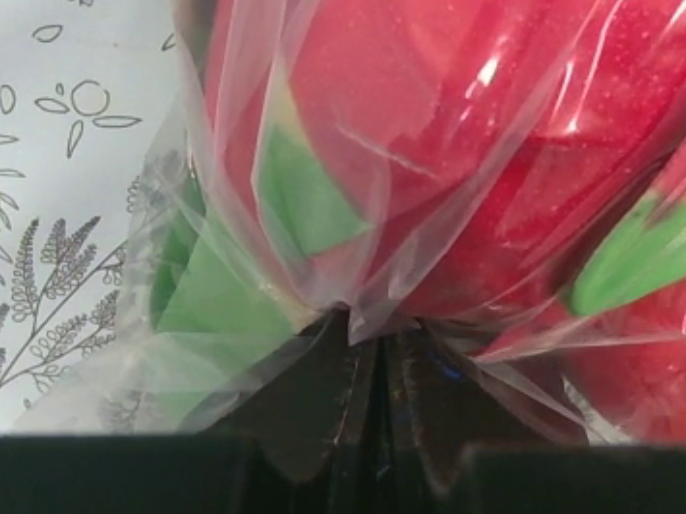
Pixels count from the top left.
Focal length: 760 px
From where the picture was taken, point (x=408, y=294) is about 5.0 inches away.
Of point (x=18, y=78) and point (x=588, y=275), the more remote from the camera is point (x=18, y=78).
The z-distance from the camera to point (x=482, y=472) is 1.3 inches.
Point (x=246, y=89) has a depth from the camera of 5.2 inches.
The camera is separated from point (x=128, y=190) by 7.1 inches.
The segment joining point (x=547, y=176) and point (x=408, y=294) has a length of 1.2 inches.
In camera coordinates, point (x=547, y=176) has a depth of 4.8 inches.
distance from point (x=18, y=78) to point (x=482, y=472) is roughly 6.3 inches
